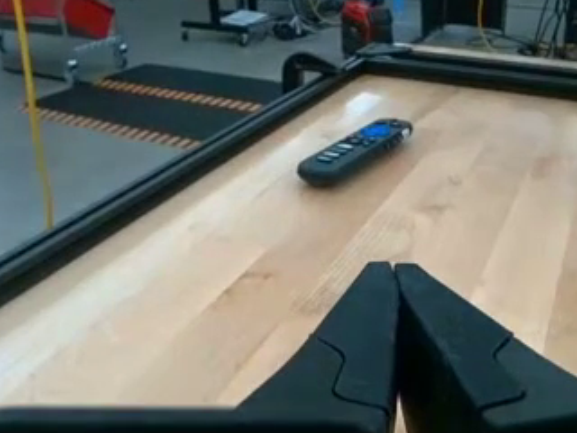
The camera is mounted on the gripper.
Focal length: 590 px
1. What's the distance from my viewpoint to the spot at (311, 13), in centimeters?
508.9 cm
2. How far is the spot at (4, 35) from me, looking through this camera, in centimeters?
463.3 cm
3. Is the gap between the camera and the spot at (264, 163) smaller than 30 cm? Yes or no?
no
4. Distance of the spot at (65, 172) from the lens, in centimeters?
268.0 cm
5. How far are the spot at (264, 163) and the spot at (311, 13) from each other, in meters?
4.869 m
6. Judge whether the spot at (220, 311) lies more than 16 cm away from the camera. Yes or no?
yes
